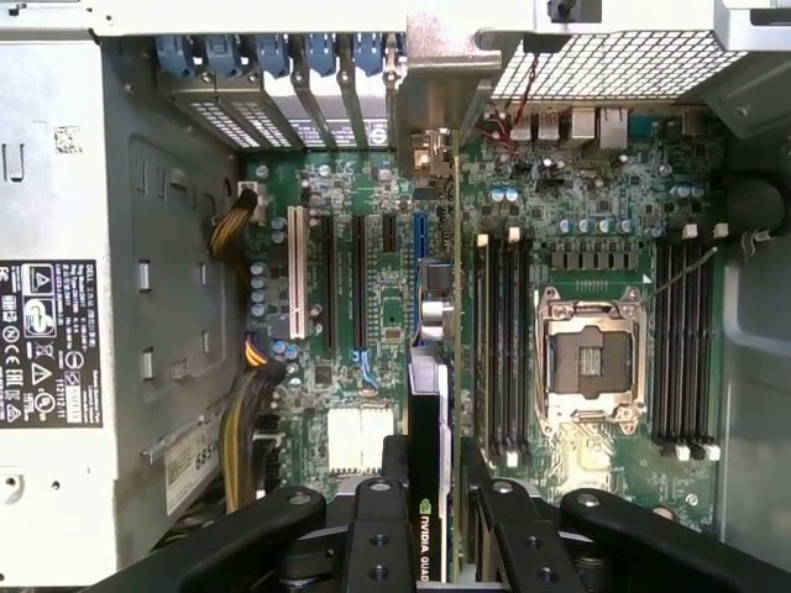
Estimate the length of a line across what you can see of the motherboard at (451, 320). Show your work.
Physical size ≈ 32.0 cm
Edges: (248, 319), (719, 322)
Size in the image = √((719 - 248)² + (322 - 319)²) = 471 px
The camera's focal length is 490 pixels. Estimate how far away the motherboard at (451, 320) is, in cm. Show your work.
Depth = focal length · physical size / size in the image = 490 · 32.0 / 471 = 33.3 cm
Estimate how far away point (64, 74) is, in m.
0.18
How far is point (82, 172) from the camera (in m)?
0.18
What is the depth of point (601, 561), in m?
0.10
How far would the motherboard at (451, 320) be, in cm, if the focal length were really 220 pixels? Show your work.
Depth = focal length · physical size / size in the image = 220 · 32.0 / 471 = 14.9 cm
